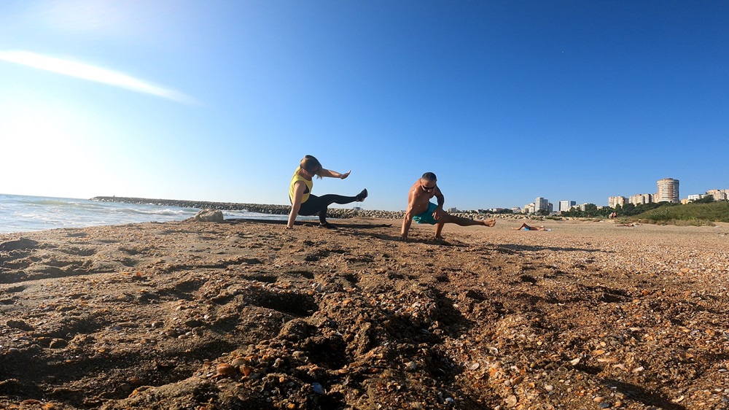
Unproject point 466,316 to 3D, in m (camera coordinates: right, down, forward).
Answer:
(0.69, 0.75, 2.41)

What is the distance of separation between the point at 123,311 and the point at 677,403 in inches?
108

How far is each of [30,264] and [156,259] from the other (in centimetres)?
95

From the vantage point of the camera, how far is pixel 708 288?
3.12 metres

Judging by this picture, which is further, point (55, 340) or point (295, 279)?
point (295, 279)

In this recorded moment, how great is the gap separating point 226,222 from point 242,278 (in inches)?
239

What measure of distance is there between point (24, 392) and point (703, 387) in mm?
2682

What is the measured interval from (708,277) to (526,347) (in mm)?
3001

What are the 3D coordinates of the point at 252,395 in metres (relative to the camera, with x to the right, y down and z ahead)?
(-0.44, 0.75, 1.41)

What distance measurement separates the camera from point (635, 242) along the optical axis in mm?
6652

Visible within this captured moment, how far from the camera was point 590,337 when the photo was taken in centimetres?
203

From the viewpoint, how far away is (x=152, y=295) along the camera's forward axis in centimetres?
243

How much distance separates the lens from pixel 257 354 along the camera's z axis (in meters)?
1.70

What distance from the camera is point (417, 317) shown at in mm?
2320

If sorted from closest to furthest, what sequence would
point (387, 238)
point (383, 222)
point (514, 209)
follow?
point (387, 238), point (383, 222), point (514, 209)

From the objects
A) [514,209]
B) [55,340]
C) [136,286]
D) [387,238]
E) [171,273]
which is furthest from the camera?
[514,209]

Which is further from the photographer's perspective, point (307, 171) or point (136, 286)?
point (307, 171)

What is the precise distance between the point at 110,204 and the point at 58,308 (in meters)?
27.1

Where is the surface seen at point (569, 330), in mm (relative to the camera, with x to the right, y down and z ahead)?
(1220, 748, 2129)

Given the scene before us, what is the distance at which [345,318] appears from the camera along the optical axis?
2209mm

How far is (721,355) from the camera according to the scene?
1.77m

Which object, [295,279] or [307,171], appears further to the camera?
[307,171]

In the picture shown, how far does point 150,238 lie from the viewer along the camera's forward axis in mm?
4879
